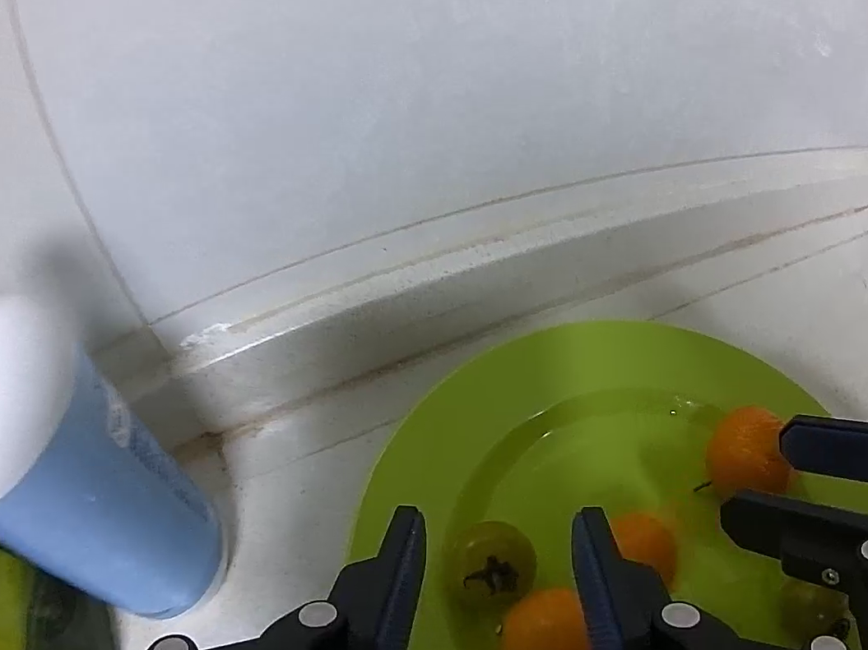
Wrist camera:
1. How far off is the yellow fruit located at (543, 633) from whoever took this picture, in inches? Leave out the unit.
5.3
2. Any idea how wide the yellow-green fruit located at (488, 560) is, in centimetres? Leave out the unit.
2.9
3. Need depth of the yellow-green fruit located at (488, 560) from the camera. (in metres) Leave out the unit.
0.151
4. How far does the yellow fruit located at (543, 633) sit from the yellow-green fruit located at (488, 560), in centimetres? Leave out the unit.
2.9
